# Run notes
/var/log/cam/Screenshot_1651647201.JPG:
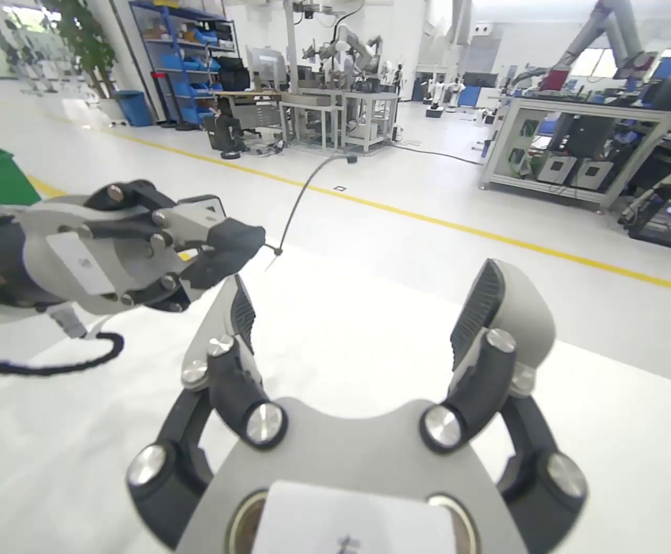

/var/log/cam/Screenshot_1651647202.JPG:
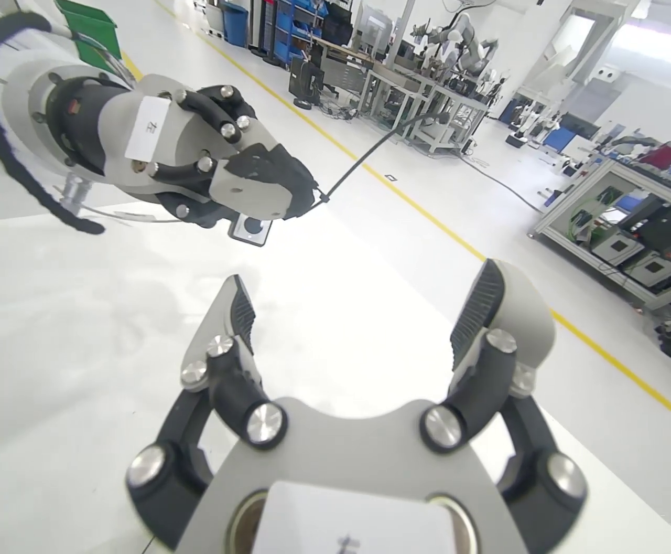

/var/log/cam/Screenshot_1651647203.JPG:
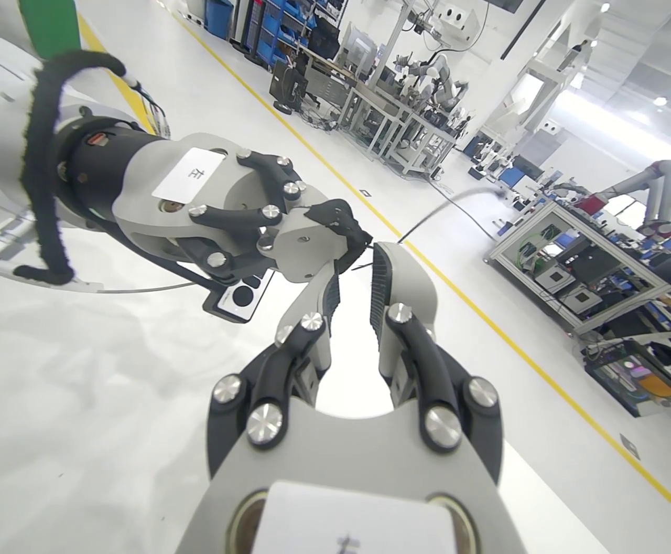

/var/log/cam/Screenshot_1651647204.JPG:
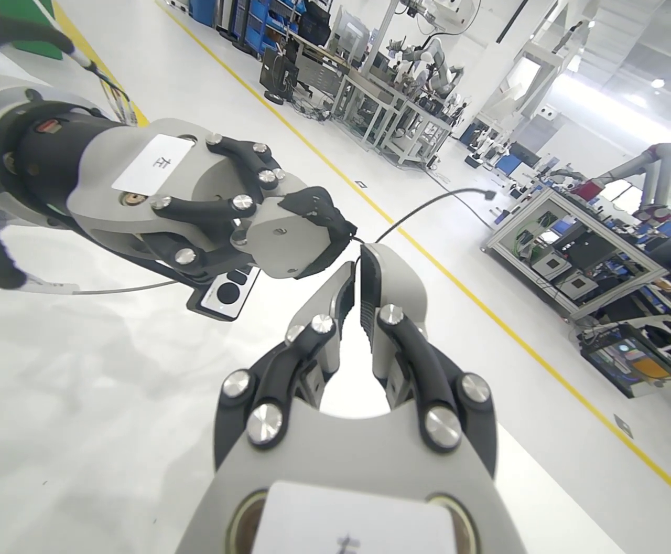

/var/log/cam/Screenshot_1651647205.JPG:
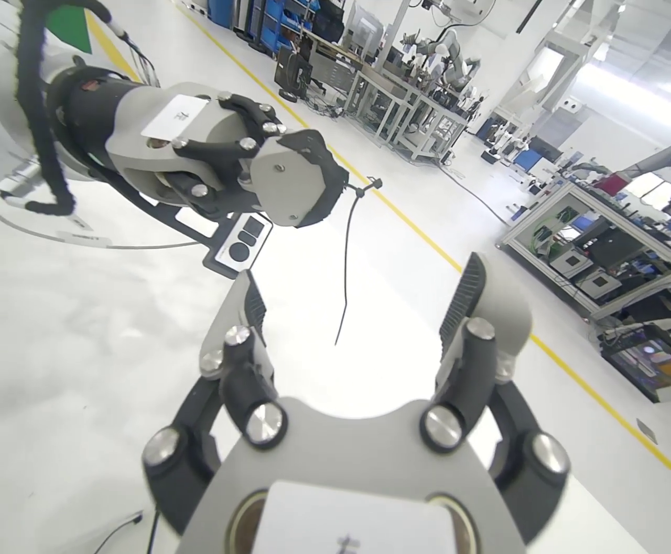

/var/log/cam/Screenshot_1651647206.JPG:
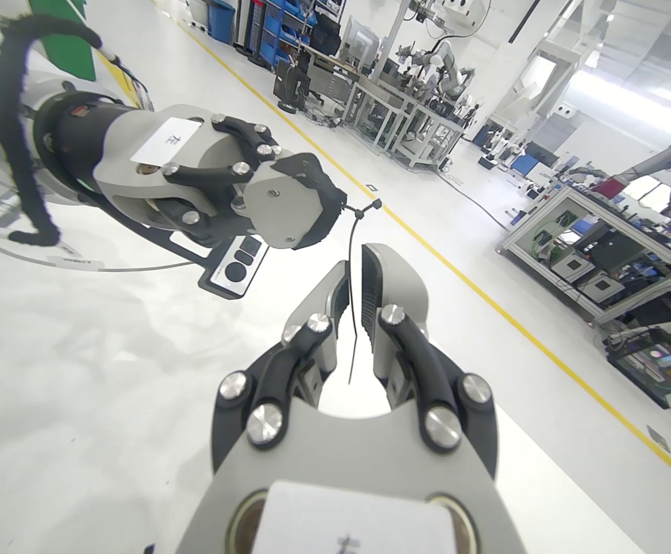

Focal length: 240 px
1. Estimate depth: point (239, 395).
Roughly 0.2 feet
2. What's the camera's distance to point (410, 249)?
Roughly 6.7 feet
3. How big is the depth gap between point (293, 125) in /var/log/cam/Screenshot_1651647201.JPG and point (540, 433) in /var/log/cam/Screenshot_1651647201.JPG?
Roughly 12.9 feet
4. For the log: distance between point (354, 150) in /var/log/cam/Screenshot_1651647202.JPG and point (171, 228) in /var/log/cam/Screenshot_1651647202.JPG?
Roughly 8.9 feet
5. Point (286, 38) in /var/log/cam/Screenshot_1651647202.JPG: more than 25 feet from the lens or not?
No
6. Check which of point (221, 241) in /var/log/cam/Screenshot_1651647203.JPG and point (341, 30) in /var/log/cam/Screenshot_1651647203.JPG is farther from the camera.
Point (341, 30) in /var/log/cam/Screenshot_1651647203.JPG
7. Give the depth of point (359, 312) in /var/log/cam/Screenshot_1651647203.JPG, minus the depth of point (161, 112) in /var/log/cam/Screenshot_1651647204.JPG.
-4.4 feet
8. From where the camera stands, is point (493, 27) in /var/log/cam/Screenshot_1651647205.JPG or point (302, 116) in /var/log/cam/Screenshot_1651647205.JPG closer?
Point (302, 116) in /var/log/cam/Screenshot_1651647205.JPG
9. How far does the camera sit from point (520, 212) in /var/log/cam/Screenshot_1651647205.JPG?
Roughly 12.2 feet
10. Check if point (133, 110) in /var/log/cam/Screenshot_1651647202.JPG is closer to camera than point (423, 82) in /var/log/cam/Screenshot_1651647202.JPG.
Yes
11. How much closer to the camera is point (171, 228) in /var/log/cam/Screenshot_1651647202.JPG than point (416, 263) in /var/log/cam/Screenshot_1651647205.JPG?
5.0 feet
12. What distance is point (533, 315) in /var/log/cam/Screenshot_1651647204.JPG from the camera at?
Roughly 7.7 feet
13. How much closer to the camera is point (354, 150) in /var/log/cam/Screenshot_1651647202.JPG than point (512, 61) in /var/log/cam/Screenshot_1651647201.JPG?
6.0 feet
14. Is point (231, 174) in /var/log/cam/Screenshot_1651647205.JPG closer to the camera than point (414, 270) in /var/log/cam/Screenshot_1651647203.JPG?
No
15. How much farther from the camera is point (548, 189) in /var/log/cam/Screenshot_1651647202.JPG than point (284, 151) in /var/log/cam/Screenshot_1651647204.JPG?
6.4 feet
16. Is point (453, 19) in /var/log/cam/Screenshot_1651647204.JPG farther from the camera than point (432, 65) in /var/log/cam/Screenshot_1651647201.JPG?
No
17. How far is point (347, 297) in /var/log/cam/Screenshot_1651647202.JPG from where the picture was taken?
Roughly 1.3 feet
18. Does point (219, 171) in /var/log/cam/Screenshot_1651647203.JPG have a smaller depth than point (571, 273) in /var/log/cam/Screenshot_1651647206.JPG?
Yes
